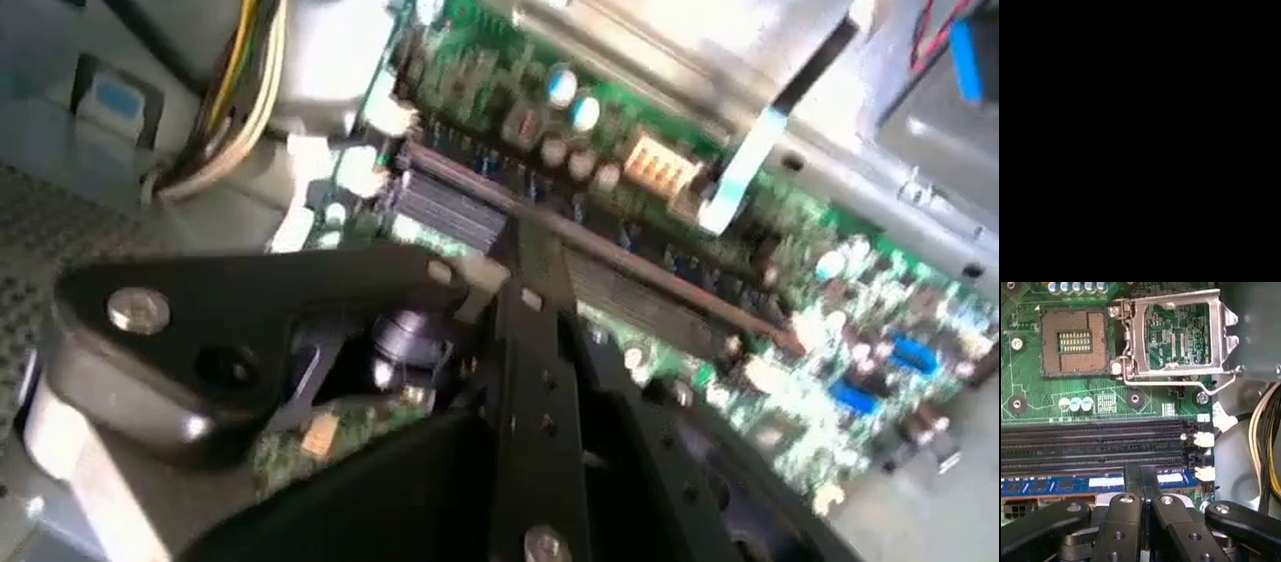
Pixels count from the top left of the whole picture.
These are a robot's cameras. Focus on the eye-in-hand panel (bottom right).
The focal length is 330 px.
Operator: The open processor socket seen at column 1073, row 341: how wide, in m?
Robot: Probably around 0.040 m.
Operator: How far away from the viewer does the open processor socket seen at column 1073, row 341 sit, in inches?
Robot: The open processor socket seen at column 1073, row 341 sits about 8.1 in away.
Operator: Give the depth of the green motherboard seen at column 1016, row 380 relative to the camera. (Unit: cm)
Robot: Looks like 20.7 cm.
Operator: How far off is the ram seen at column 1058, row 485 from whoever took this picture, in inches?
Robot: The depth is 7.4 in.
